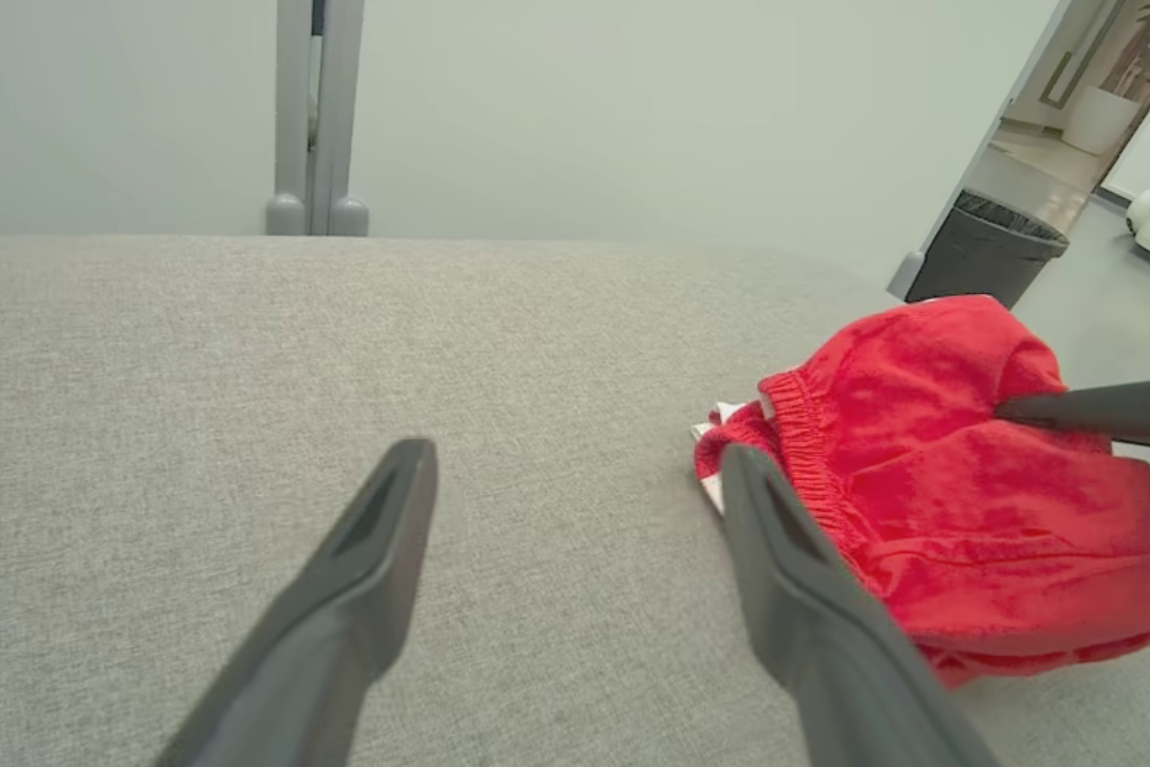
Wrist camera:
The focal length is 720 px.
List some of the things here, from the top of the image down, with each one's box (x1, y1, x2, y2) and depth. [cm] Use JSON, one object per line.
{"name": "white plant pot", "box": [1062, 86, 1140, 155], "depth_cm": 384.4}
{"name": "black trash bin", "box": [906, 192, 1068, 309], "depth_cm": 122.2}

